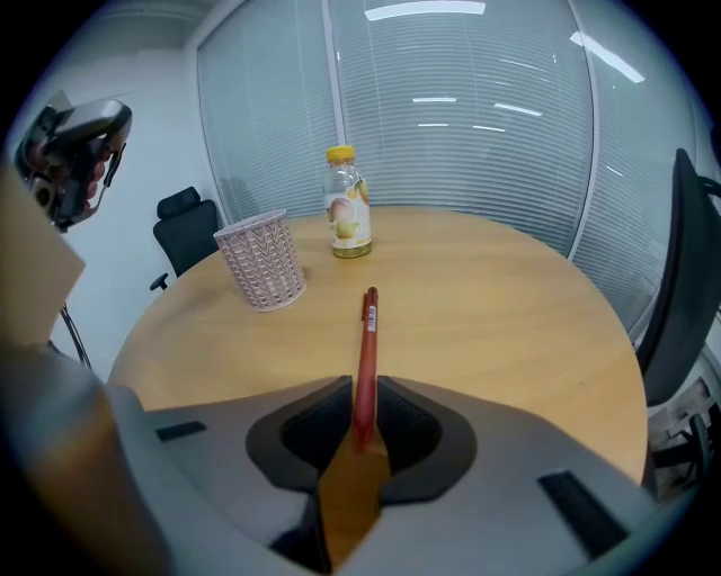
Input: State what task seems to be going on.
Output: The gripper seems to be moving a pen, possibly to put it in the container on the table.
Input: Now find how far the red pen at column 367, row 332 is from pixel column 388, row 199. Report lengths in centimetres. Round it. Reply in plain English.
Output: The distance separating pixel column 388, row 199 and the red pen at column 367, row 332 is roughly 75 centimeters.
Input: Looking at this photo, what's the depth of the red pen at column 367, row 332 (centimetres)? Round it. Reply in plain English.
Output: The depth of the red pen at column 367, row 332 is 14 centimeters.
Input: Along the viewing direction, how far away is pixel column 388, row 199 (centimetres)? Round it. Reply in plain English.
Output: Measured from the camera, pixel column 388, row 199 is 72 centimeters away.
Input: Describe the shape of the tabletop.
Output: The tabletop looks rounded.
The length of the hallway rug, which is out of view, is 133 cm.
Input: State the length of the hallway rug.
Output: The hallway rug is 133 cm long.
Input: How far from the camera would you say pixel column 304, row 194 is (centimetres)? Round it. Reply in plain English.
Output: The camera sees pixel column 304, row 194 at a depth of 82 centimeters.
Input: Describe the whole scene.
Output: A gripper holds a red pen over a round, light wooden table with a pale woven-patterned container and a yellow-capped bottle on it. Dark chairs stand around the table, and behind it are glass panels with blinds. Another handheld device is partly visible at the left.
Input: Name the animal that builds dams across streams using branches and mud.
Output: The beaver builds dams using branches and mud.
